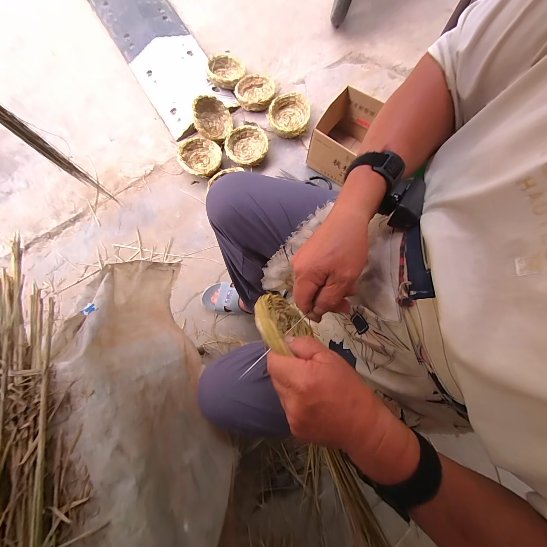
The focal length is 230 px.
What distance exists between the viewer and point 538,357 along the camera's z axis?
17.2 centimetres

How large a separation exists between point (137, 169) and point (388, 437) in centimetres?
124.2

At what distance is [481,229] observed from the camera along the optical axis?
22.3cm

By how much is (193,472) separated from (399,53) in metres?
1.794

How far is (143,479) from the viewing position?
0.307m

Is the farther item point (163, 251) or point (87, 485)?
point (163, 251)

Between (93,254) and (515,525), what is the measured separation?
1225mm

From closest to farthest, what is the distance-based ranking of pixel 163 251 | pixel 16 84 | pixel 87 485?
pixel 87 485 → pixel 163 251 → pixel 16 84

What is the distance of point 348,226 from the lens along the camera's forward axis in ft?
0.833

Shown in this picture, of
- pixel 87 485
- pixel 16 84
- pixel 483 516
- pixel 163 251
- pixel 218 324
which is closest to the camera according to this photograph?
pixel 483 516

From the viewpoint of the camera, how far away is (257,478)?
72.4 cm

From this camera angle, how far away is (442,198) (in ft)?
0.842

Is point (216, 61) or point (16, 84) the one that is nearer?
point (216, 61)

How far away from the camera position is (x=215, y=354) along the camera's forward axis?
32.34 inches

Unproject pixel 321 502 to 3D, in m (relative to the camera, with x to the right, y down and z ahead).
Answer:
(0.157, 0.748, 0.756)

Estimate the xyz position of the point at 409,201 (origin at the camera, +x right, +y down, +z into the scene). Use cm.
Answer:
(17.7, -9.4, 30.1)

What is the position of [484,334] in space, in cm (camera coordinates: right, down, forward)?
(18.4, 5.3, 20.1)

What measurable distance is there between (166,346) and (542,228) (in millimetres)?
568

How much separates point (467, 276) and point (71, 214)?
132.4cm

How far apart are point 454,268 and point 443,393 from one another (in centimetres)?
14.7

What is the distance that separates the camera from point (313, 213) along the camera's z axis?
0.430m

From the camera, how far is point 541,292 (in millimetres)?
177

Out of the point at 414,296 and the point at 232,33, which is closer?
the point at 414,296
